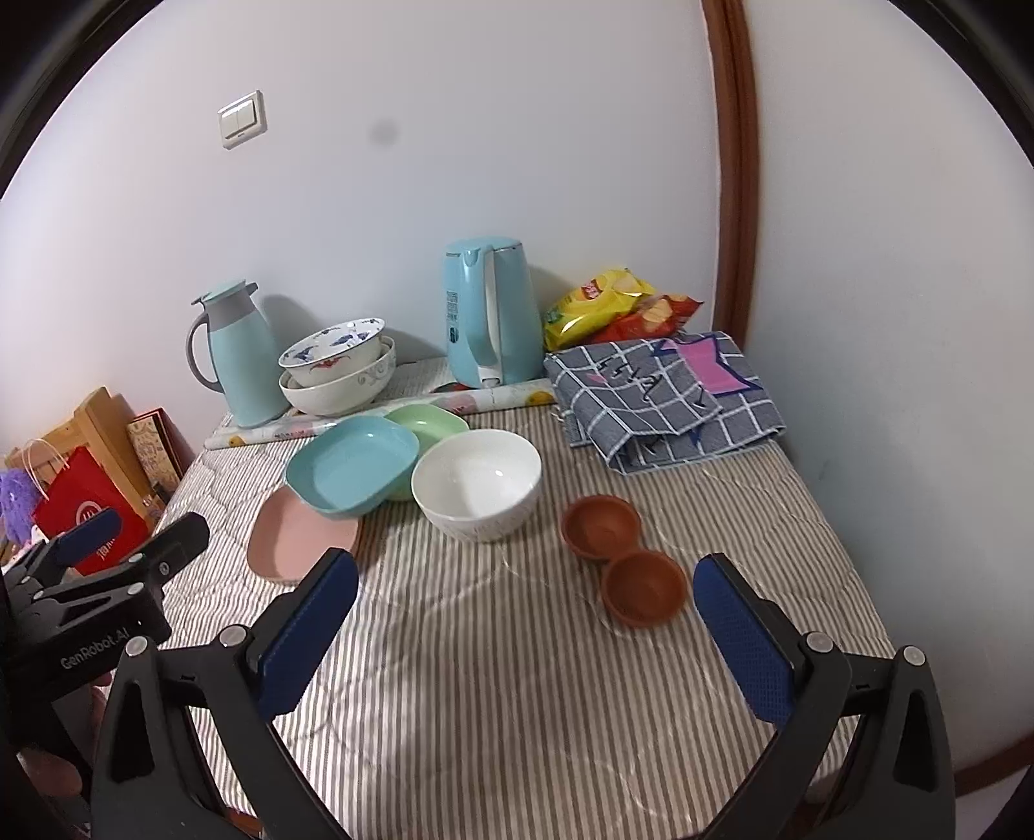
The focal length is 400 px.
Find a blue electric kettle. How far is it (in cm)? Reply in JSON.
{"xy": [483, 307], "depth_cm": 44.8}
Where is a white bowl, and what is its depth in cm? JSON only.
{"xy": [475, 483], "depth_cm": 41.6}
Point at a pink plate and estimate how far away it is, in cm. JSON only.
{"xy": [289, 537], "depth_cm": 39.0}
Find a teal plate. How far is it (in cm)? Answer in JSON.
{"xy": [342, 473], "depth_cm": 42.3}
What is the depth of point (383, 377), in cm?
54.8
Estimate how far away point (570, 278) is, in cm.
63.6
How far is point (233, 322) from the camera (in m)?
0.48
